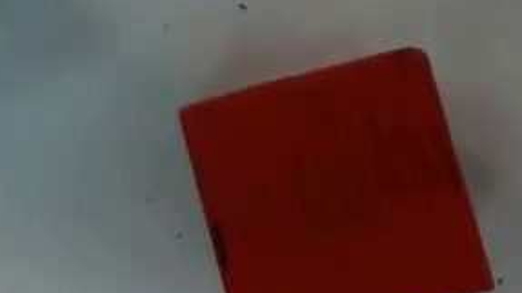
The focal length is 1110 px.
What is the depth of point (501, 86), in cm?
25.8
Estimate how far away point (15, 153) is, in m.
0.266
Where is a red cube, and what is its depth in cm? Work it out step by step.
Location: (339, 212)
Edge pixels: (210, 230), (457, 166)
Size in the image = sqrt((457 - 210)**2 + (230 - 166)**2) = 255 px
Real size ~ 4.8 cm
Distance from the camera = focal length * real size / size in the image = 1110 * 4.8 / 255 = 20.9 cm
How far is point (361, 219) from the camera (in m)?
0.210
